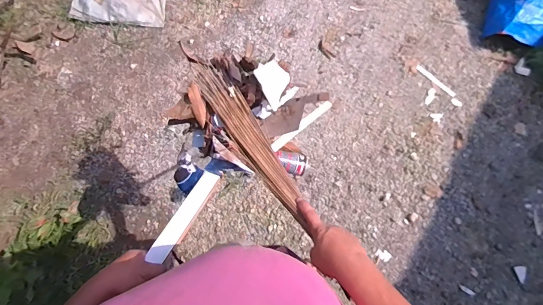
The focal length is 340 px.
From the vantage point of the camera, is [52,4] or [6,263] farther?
[52,4]

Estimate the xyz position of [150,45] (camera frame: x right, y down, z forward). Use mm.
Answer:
(-657, -581, 1849)

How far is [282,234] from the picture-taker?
1.466m

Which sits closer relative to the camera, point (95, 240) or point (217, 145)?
point (217, 145)

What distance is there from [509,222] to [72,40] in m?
2.396

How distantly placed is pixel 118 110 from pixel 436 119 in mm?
1592

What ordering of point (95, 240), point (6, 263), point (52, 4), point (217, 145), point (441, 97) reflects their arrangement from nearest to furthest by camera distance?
point (217, 145), point (6, 263), point (95, 240), point (441, 97), point (52, 4)

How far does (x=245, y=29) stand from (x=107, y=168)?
1014 millimetres

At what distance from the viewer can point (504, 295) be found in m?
1.369

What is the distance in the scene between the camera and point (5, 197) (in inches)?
65.14

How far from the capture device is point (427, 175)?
1.576 metres

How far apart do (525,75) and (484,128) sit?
0.413 meters

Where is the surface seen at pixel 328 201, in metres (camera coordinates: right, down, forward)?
(0.254, 0.216, 1.514)

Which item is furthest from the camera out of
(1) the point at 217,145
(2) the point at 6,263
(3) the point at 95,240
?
(3) the point at 95,240

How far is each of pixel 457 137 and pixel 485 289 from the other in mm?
684

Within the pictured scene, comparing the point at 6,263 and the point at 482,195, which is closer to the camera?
the point at 6,263

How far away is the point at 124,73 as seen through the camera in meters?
1.820

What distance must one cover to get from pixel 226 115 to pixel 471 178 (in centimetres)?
133.9

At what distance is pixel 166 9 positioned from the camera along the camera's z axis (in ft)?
6.265

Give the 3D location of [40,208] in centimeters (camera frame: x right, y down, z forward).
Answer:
(-108.2, 26.4, 159.4)

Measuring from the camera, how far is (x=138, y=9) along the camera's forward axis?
1.888 m

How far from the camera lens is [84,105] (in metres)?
1.785

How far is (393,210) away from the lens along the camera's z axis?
150.1 centimetres
